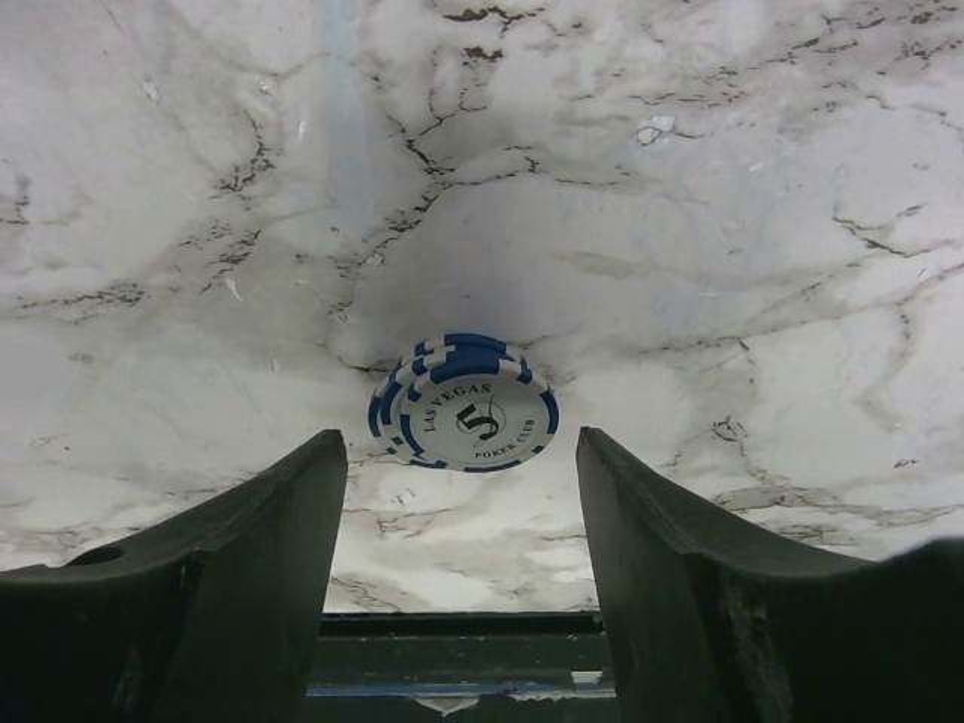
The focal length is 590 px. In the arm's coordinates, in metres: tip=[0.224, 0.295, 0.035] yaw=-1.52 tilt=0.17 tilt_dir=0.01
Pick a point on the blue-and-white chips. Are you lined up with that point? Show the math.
Blue-and-white chips: at (464, 404)
Spot straight below the gripper: (462, 434)
Offset right in the image ≈ 0.002 m
Offset up in the image ≈ 0.010 m
Image right, in the arm's axes = (cos(yaw), sin(yaw)) = (cos(-1.52), sin(-1.52)) = (0.051, -0.999)
Image up, in the arm's axes = (-sin(yaw), cos(yaw)) = (0.999, 0.051)
Move = offset right × image right + offset up × image up = 0.002 × (0.051, -0.999) + 0.010 × (0.999, 0.051) = (0.010, -0.001) m
Goal = tip + move = (0.224, 0.295) + (0.010, -0.001) = (0.234, 0.294) m
Distance to move = √(0.010² + (-0.001)²) = 0.010 m
Lined up (within 0.02 m)? 0.010 < 0.02, so yes
